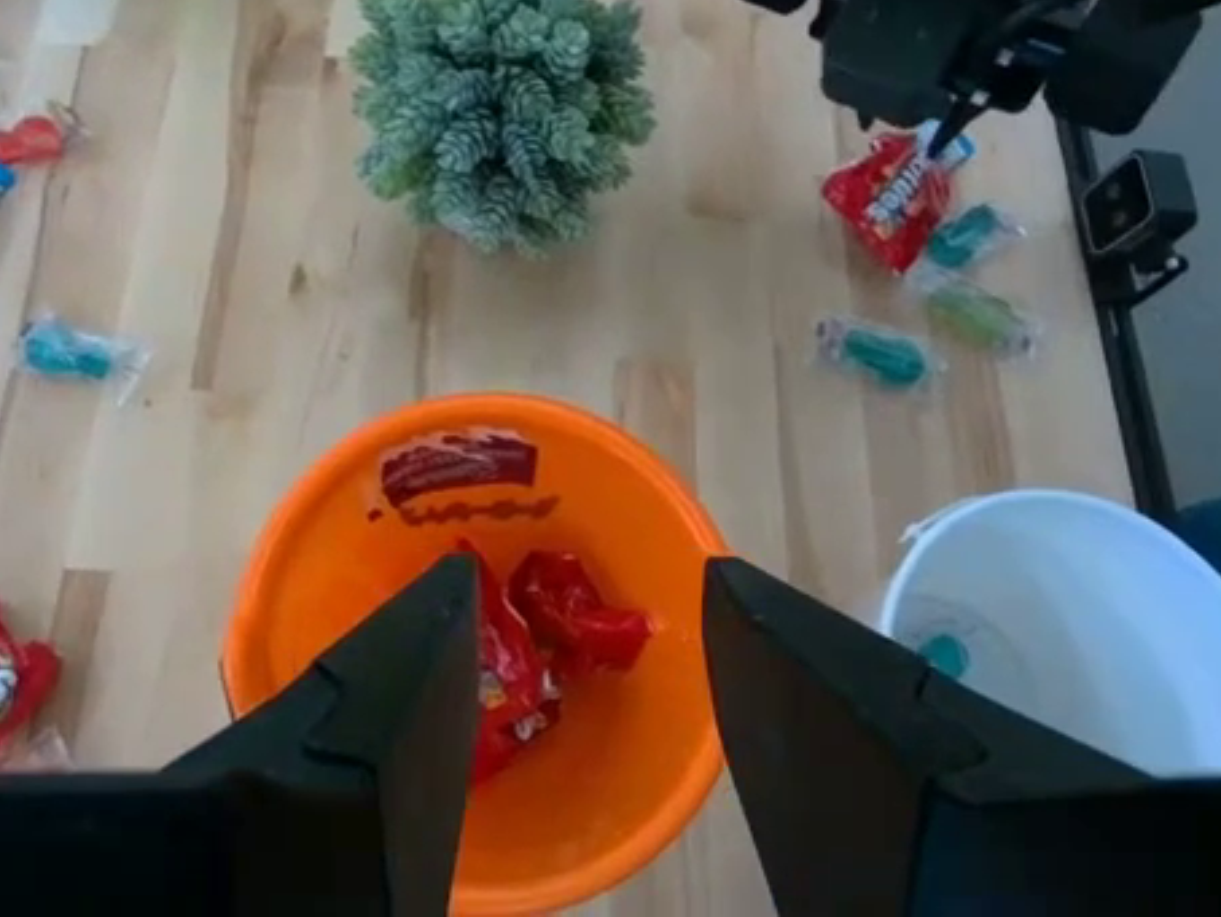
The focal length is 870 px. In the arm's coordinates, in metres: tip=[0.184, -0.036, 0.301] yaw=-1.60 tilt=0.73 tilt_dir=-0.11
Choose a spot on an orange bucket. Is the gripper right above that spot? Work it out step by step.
Orange bucket: pixel (576, 813)
Going straight down, the gripper lands at: (500, 731)
Error right in the image ≈ 0.025 m
Error up in the image ≈ -0.030 m
Image right, in the arm's axes = (cos(yaw), sin(yaw)) = (cos(-1.60), sin(-1.60)) = (-0.029, -1.000)
Image up, in the arm's axes = (-sin(yaw), cos(yaw)) = (1.000, -0.029)
Move = error right × image right + error up × image up = 0.025 × (-0.029, -1.000) + (-0.030) × (1.000, -0.029) = (-0.031, -0.024) m
Goal = tip + move = (0.184, -0.036) + (-0.031, -0.024) = (0.153, -0.060) m
Distance to move = √((-0.031)² + (-0.024)²) = 0.039 m
Lined up (within 0.02 m)? 0.039 ≥ 0.02, so no
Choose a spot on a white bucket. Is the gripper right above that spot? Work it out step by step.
White bucket: pixel (1055, 603)
Going straight down, the gripper lands at: (500, 731)
Error right in the image ≈ 0.242 m
Error up in the image ≈ 0.051 m
Image right, in the arm's axes = (cos(yaw), sin(yaw)) = (cos(-1.60), sin(-1.60)) = (-0.029, -1.000)
Image up, in the arm's axes = (-sin(yaw), cos(yaw)) = (1.000, -0.029)
Move = error right × image right + error up × image up = 0.242 × (-0.029, -1.000) + 0.051 × (1.000, -0.029) = (0.044, -0.243) m
Goal = tip + move = (0.184, -0.036) + (0.044, -0.243) = (0.228, -0.279) m
Distance to move = √(0.044² + (-0.243)²) = 0.247 m
Lined up (within 0.02 m)? 0.247 ≥ 0.02, so no
